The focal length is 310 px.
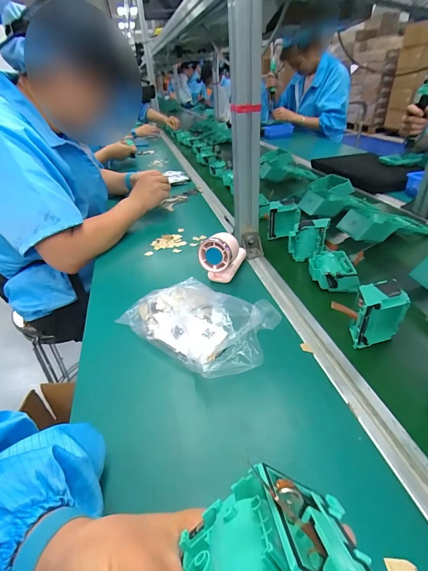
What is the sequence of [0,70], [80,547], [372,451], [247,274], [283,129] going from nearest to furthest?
1. [80,547]
2. [372,451]
3. [247,274]
4. [0,70]
5. [283,129]

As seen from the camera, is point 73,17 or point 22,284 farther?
point 22,284

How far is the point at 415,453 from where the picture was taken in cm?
29.0

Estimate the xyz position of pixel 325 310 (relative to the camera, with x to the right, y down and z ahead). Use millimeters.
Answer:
(188, 42, 519)

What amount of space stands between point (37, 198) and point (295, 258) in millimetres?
501

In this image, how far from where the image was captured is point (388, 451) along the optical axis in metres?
0.293

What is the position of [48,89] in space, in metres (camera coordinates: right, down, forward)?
(-0.420, -0.496, 0.782)

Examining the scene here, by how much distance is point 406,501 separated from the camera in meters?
0.258

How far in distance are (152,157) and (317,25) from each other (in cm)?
94.8

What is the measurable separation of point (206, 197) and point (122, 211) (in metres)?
0.320

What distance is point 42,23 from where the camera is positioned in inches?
22.81

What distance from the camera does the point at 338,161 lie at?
3.593ft

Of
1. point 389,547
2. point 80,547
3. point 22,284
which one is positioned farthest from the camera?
point 22,284

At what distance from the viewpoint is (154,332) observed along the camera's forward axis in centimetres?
43.8

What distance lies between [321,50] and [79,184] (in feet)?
5.410

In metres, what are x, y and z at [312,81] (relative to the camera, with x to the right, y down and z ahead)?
(0.582, -1.210, 1.830)

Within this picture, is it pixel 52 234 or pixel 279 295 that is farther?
pixel 52 234

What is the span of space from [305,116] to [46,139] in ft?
5.409

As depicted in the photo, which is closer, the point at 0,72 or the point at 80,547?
the point at 80,547

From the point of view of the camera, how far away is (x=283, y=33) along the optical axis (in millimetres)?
656

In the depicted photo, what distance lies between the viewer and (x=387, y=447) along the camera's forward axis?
0.969ft

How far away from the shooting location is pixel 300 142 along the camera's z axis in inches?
72.07

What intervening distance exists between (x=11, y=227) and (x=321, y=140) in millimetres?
1734
